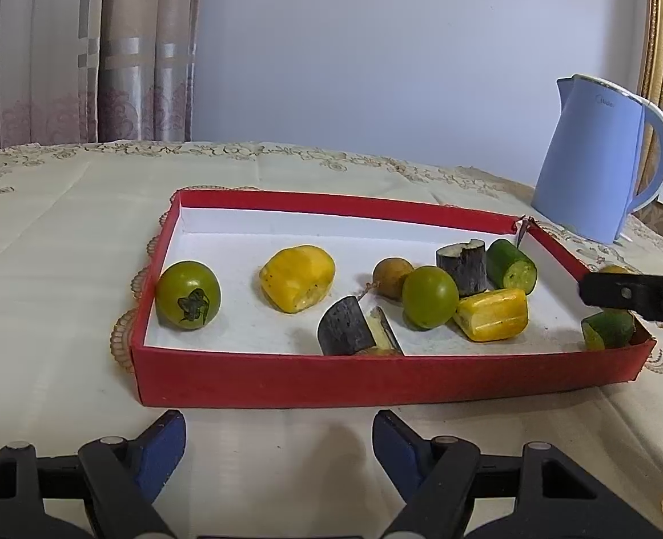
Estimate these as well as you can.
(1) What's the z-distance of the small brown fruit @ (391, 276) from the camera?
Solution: approximately 26.5 centimetres
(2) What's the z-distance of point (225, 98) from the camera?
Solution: approximately 122.6 centimetres
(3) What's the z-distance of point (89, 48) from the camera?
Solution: approximately 68.8 centimetres
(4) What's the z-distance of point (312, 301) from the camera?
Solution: approximately 24.7 centimetres
